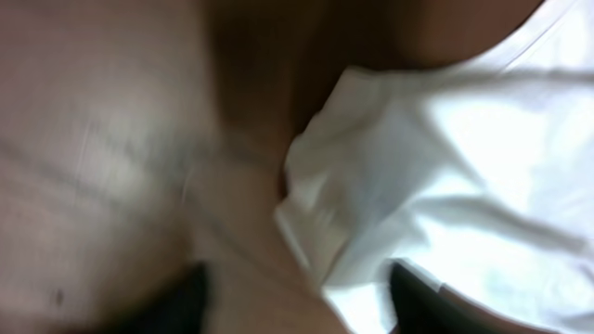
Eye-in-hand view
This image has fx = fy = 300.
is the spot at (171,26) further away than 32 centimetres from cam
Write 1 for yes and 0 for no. 0
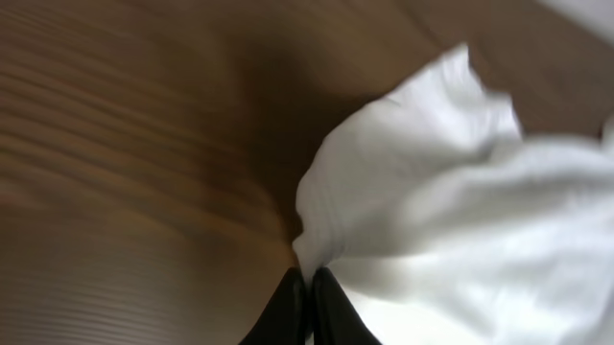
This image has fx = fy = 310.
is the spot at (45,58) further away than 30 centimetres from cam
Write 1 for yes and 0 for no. 0
